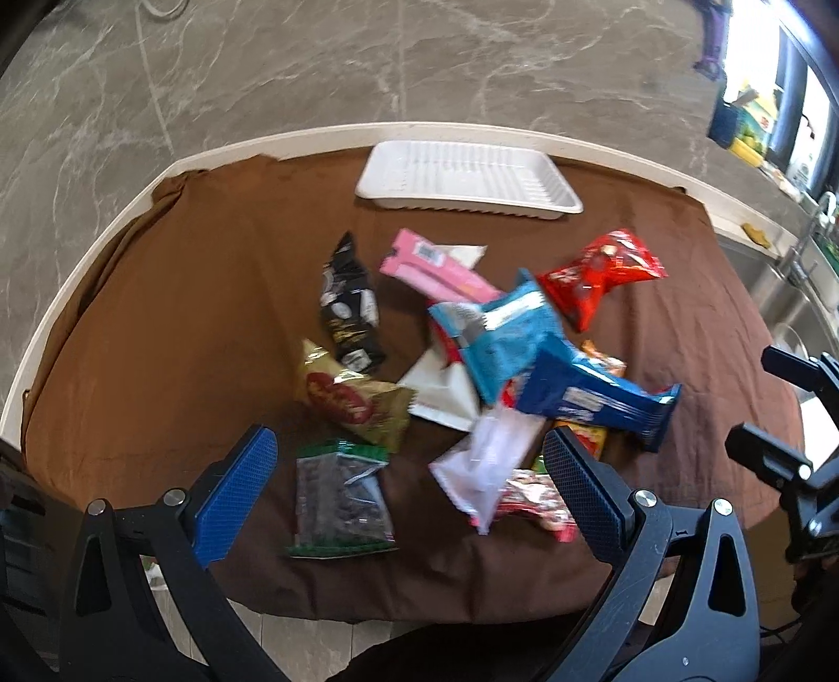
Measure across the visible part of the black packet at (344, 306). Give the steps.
Physical span ~ 4.0 cm
Endpoints: (320, 315), (374, 297)
Span in pixels = sqrt((374 - 320)**2 + (315 - 297)**2) = 57 px
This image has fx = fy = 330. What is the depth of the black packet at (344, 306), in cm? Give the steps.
Distance = focal length * physical span / span in pixels = 330 * 4.0 / 57 = 23.2 cm
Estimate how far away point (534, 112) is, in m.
0.416
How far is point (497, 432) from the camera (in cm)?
16.9
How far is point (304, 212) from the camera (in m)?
0.359
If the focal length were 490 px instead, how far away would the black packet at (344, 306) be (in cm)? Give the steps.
Distance = focal length * physical span / span in pixels = 490 * 4.0 / 57 = 34.4 cm
